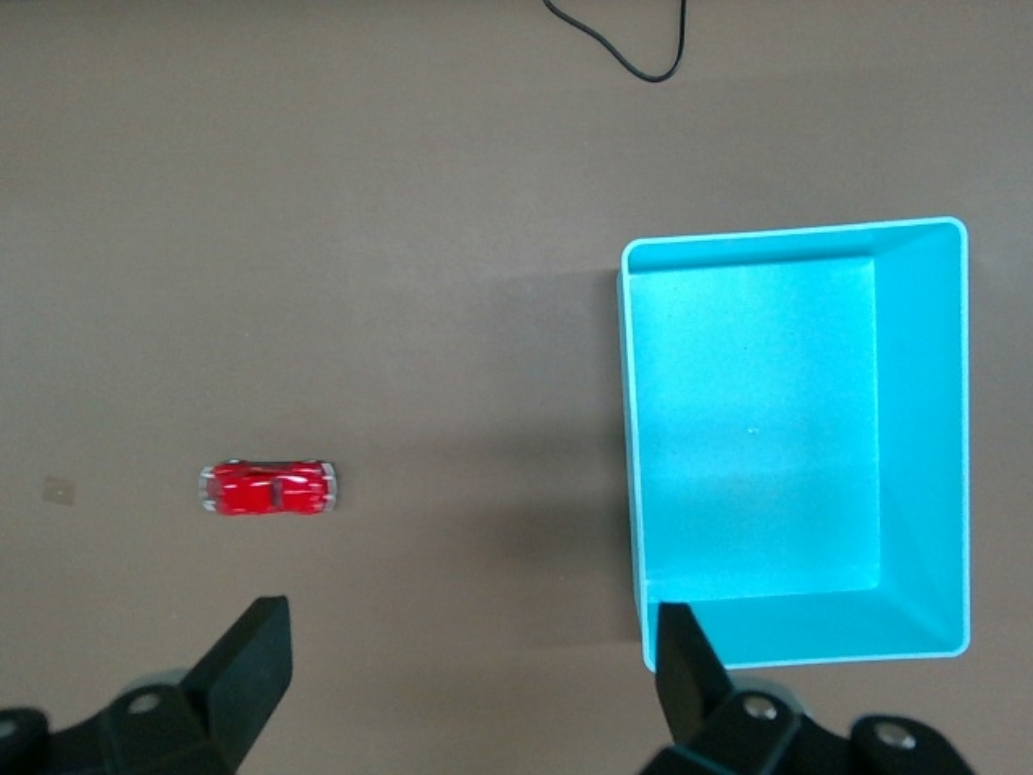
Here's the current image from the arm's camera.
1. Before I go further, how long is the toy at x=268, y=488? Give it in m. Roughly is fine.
0.12 m
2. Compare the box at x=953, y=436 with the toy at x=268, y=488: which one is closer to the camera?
The box
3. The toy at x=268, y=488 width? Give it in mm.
43 mm
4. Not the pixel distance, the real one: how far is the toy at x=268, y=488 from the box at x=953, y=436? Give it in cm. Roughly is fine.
54 cm
